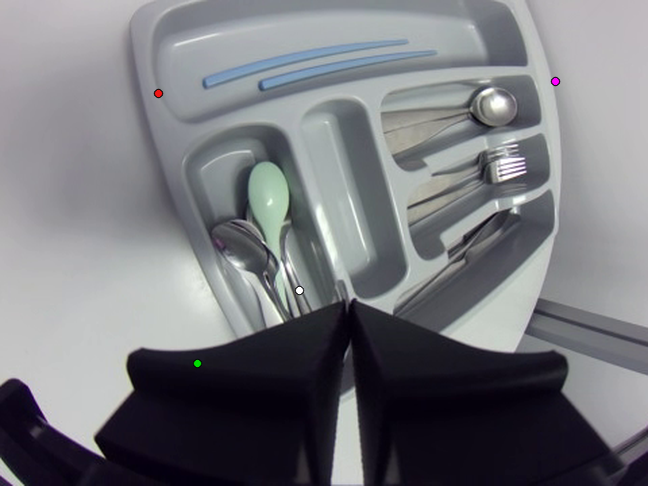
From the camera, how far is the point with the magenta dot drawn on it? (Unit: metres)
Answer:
~0.382 m
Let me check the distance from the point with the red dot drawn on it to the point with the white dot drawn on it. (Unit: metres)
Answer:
~0.150 m
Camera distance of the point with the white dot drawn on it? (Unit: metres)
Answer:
~0.207 m
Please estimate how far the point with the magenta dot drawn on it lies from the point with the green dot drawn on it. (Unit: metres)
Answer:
~0.635 m
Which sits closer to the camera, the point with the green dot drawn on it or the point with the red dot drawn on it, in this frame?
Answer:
the point with the green dot drawn on it
